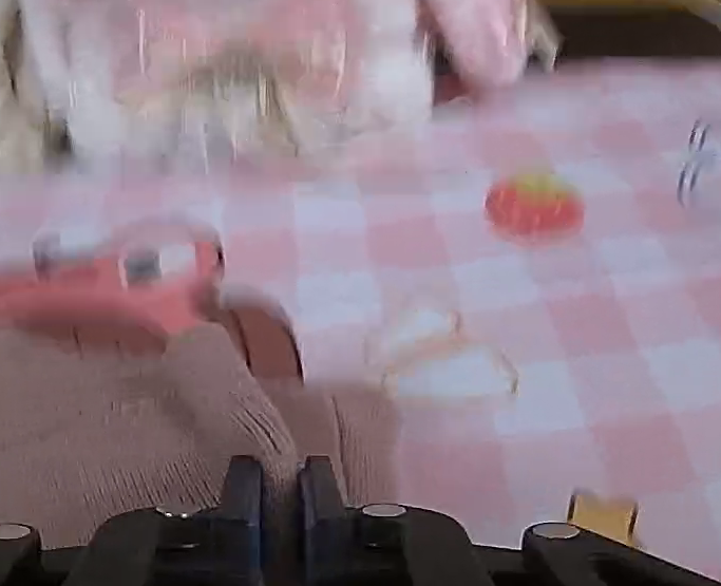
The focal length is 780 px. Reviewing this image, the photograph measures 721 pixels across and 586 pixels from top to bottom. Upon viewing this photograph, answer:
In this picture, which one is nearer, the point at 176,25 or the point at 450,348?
the point at 450,348

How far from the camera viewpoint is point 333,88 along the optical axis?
0.984 ft

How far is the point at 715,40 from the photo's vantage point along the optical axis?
37.5cm

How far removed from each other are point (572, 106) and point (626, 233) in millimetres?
90

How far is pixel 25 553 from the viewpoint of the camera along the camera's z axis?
80 mm

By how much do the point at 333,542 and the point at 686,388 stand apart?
156 millimetres

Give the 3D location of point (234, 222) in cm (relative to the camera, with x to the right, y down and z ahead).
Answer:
(-4.7, -2.6, 29.2)

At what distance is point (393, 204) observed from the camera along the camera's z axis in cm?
29.4

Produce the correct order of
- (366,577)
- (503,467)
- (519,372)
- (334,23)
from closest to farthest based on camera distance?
(366,577) < (503,467) < (519,372) < (334,23)

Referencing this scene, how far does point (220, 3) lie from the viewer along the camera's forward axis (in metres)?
0.270

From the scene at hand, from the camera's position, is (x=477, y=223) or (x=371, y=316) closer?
(x=371, y=316)

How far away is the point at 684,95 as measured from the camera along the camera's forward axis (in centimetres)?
34.1

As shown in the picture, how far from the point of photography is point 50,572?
3.26 inches

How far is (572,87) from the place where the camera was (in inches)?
13.80

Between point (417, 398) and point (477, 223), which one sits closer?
point (417, 398)

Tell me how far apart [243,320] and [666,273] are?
0.143 meters

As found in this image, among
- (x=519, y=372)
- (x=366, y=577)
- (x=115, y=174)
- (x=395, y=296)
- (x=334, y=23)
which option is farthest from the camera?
(x=115, y=174)

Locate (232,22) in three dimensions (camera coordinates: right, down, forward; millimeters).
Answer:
(-46, -100, 277)

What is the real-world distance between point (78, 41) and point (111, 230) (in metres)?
0.079

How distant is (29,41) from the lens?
0.303 m

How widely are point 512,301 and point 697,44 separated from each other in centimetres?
22.3

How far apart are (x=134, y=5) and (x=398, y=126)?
11.6 centimetres

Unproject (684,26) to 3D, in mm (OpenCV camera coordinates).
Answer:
(173, -137, 374)
